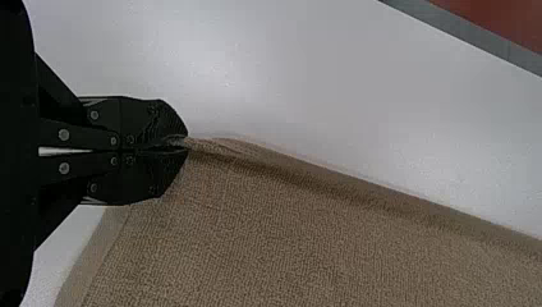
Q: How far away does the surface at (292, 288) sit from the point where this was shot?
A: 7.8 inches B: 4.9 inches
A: A: 7.8 inches
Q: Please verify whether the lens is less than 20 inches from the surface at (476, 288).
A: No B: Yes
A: B: Yes
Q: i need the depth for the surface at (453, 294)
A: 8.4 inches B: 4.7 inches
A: A: 8.4 inches
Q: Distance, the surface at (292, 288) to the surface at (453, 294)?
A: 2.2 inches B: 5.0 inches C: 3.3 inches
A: B: 5.0 inches
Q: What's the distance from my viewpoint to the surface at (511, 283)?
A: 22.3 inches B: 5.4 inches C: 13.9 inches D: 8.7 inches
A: D: 8.7 inches
